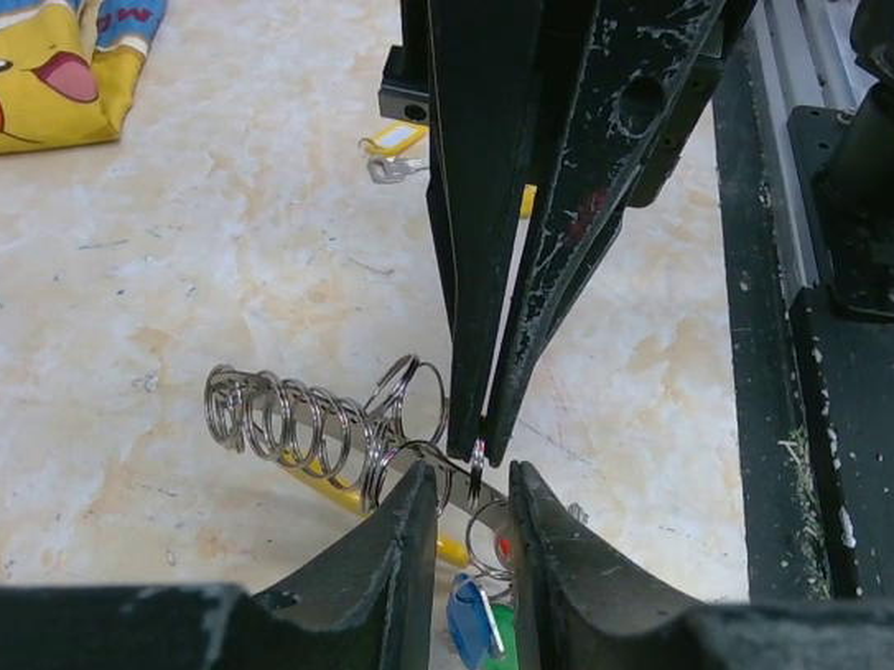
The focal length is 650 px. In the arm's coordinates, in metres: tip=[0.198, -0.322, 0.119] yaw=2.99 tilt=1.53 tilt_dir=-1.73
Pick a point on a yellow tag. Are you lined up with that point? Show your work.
Yellow tag: pixel (400, 135)
Where the gripper would land if it went straight down: (473, 478)
Offset right in the image ≈ -0.047 m
Offset up in the image ≈ 0.302 m
Image right, in the arm's axes = (cos(yaw), sin(yaw)) = (cos(2.99), sin(2.99)) = (-0.989, 0.151)
Image up, in the arm's axes = (-sin(yaw), cos(yaw)) = (-0.151, -0.989)
Move = offset right * image right + offset up * image up = -0.047 * (-0.989, 0.151) + 0.302 * (-0.151, -0.989) = (0.001, -0.306) m
New position = tip + move = (0.198, -0.322) + (0.001, -0.306) = (0.199, -0.628) m
Length of the move = sqrt(0.001^2 + (-0.306)^2) = 0.306 m
Lined up (within 0.02 m)? 0.306 >= 0.02, so no
